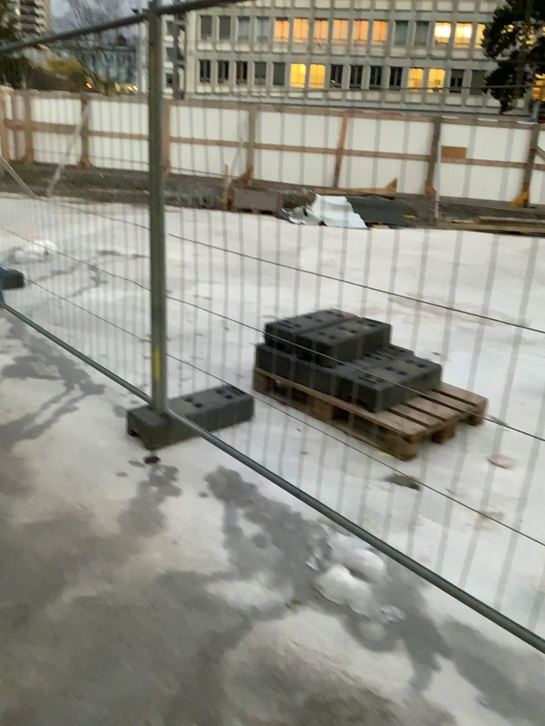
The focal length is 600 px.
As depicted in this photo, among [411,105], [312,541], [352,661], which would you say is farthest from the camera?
[312,541]

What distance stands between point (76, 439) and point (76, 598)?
1158 millimetres

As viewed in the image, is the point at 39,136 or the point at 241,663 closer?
the point at 241,663

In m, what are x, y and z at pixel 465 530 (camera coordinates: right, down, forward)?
(0.80, 0.73, 2.50)

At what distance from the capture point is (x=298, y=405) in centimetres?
345

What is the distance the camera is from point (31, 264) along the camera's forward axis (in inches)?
158

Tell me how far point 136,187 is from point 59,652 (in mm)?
1967

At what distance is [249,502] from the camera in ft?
8.45

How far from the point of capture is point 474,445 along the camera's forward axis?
326cm

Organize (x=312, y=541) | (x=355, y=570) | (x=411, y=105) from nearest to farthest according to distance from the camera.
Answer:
1. (x=411, y=105)
2. (x=355, y=570)
3. (x=312, y=541)

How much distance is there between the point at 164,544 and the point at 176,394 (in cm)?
128

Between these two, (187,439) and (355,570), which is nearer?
(355,570)

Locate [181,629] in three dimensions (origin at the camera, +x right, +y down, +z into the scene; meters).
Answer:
(-0.28, 0.86, 1.89)

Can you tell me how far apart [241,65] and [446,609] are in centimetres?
202

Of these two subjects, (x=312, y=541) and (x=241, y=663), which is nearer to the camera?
(x=241, y=663)

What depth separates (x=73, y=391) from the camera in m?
3.57

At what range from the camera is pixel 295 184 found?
7.08ft

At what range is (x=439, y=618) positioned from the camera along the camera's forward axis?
78.2 inches

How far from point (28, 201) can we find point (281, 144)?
232 cm

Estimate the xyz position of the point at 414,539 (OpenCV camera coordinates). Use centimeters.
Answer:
(58, 74, 242)

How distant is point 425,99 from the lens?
165 cm

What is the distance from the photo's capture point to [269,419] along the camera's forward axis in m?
3.33

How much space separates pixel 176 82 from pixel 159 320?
1046 millimetres
